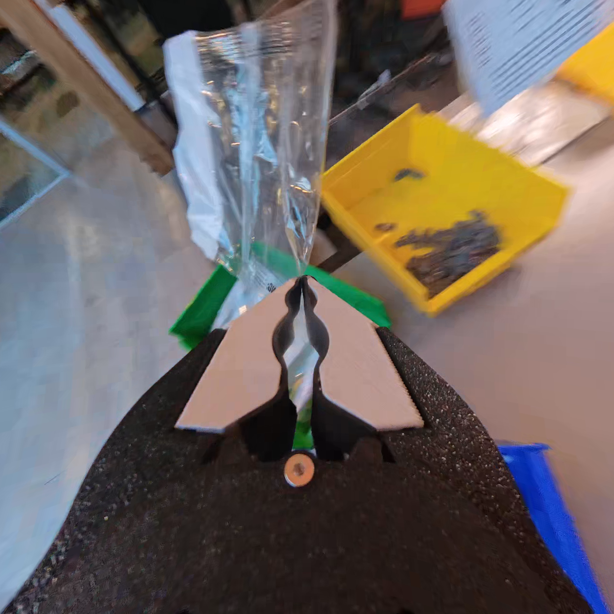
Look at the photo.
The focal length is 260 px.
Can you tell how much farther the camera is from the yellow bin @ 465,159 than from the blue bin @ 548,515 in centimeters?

15

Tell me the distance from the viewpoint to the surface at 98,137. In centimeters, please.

300

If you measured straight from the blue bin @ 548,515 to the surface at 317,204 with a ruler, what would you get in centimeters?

37

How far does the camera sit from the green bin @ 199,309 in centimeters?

45

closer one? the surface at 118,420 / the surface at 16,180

surface at 118,420

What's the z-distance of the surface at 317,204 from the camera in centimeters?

13

